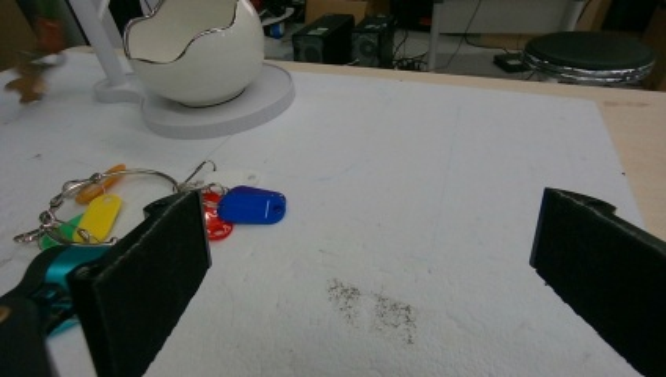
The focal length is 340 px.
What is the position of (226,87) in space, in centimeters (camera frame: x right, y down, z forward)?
(-10.3, -9.8, 33.1)

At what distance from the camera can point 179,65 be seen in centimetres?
29.4

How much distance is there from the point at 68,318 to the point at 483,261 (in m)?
0.233

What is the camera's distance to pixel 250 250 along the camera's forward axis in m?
0.217

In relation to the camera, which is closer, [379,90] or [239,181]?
[239,181]

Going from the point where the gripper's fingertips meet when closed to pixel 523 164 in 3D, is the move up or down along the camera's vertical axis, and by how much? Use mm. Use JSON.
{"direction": "up", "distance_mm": 25}

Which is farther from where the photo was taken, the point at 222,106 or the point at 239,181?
the point at 222,106

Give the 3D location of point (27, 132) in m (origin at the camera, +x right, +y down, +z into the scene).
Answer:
(-0.327, -0.059, 0.363)

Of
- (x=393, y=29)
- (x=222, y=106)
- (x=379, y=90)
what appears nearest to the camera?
(x=222, y=106)

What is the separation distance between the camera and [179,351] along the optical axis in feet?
0.557

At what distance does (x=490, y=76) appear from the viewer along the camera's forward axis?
195.9 centimetres

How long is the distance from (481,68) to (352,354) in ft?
7.226

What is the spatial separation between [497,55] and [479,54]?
0.433ft

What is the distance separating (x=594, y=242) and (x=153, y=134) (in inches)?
14.37

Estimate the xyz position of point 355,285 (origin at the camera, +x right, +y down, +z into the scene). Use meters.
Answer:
(0.013, 0.055, 0.193)

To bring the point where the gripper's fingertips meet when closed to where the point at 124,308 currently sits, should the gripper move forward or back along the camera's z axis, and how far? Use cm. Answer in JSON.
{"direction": "back", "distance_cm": 5.3}

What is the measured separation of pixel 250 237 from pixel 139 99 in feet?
0.916

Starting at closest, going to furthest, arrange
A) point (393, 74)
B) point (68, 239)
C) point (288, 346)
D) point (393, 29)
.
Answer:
point (288, 346) → point (68, 239) → point (393, 74) → point (393, 29)

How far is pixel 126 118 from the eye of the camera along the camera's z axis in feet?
1.223

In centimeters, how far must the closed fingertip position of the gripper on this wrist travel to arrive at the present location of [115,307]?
7.3

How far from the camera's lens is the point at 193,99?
0.330 metres

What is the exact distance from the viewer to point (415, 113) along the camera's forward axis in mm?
338

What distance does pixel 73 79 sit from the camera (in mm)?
479

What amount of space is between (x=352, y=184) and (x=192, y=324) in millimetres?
142

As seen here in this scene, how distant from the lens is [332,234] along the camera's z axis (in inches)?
8.78

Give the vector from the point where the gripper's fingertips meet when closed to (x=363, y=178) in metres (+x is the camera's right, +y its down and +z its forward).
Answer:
(0.015, -0.014, 0.154)

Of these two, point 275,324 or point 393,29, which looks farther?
point 393,29
